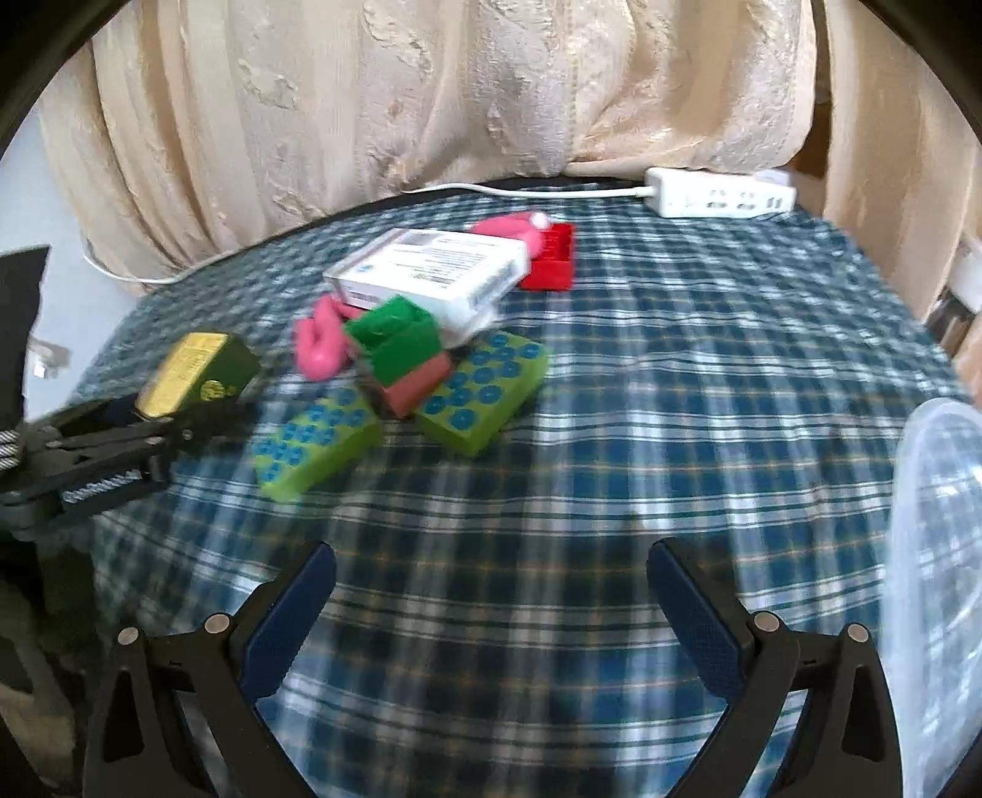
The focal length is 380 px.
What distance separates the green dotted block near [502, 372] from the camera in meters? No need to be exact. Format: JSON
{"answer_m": 0.16}
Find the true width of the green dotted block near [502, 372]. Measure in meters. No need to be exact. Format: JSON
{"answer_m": 0.03}
